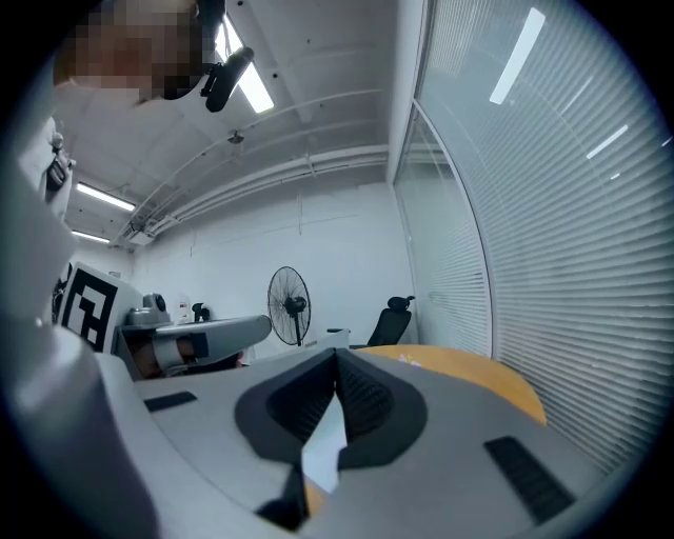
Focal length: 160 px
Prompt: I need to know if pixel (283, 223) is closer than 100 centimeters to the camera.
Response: No

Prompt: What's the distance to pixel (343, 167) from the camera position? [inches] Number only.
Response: 73.6

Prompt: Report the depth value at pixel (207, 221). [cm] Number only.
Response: 257.3

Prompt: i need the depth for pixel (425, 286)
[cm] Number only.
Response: 133.1

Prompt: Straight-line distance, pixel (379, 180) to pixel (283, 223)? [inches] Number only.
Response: 61.1

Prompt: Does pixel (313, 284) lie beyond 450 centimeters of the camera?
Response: No

